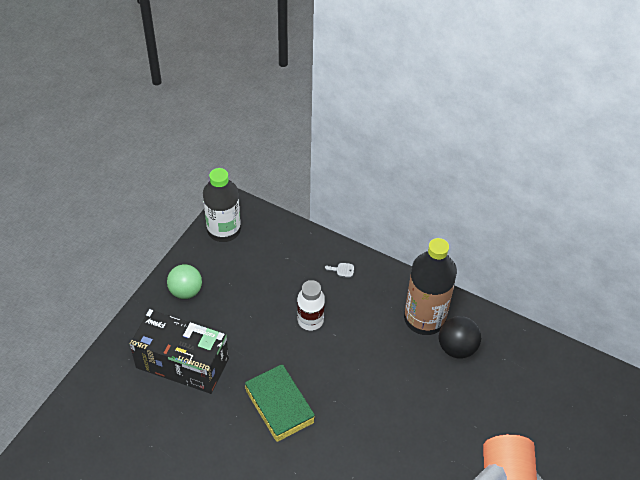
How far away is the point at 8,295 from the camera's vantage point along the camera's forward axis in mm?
2342

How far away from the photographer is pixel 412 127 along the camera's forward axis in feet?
6.250

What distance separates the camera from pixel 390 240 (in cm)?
221.0

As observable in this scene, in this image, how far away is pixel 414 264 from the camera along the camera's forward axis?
146.3 centimetres

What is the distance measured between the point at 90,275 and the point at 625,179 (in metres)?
1.319

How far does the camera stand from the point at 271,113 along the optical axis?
2.744 m

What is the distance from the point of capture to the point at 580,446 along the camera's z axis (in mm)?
1436

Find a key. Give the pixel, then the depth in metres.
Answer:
(342,270), 1.622 metres

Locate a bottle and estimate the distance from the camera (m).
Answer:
(311,306), 1.500 m

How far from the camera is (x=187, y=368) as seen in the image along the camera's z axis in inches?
56.61

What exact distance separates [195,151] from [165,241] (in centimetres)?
32.0

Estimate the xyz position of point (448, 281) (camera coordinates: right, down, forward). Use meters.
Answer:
(0.195, 0.063, 1.446)

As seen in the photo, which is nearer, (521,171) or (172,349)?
(172,349)

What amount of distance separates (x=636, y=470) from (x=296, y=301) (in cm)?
58.7

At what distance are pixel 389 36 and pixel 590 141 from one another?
0.411 m

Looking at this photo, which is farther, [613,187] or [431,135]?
[431,135]

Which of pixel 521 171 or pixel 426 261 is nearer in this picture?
pixel 426 261

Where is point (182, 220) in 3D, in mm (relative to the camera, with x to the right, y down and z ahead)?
(-359, -51, 2497)

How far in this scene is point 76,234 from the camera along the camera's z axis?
8.077ft
